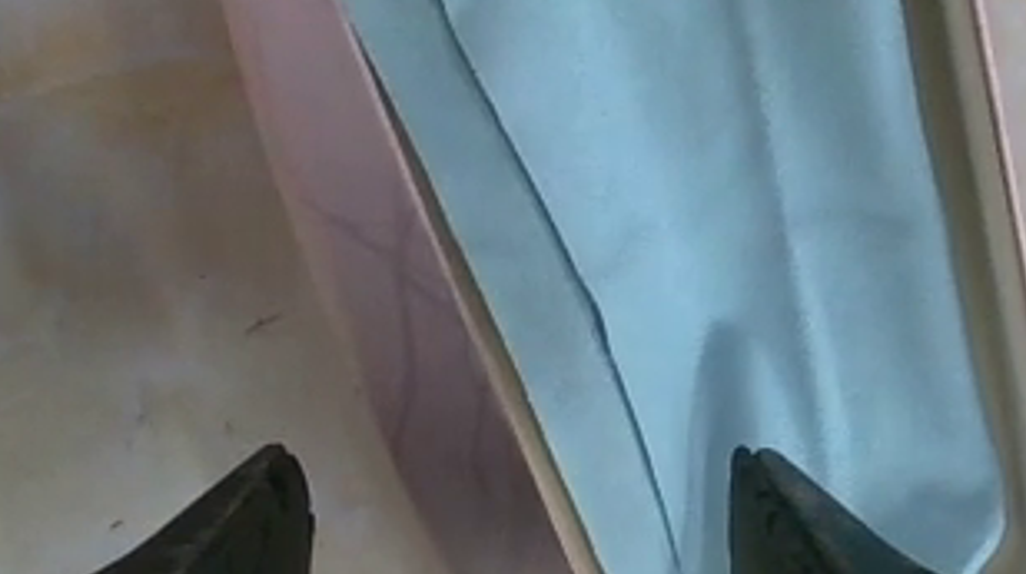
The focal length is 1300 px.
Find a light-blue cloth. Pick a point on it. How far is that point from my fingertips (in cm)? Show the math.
Where the fingertips would meet: pixel (519, 484), depth ~ 14.9 cm
Light-blue cloth: pixel (622, 1), depth ~ 16.7 cm
Forward = object depth - fingertip depth = 16.7 - 14.9 = 1.8 cm
Right of the fingertips ~ 1.3 cm
Down from the fingertips ~ -6.0 cm
Distance = sqrt(forward**2 + right**2 + down**2) = sqrt(1.8**2 + 1.3**2 + (-6.0)**2) = 6.4 cm
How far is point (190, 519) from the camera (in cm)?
12.2
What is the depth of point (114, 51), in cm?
14.9
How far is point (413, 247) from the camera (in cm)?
12.6
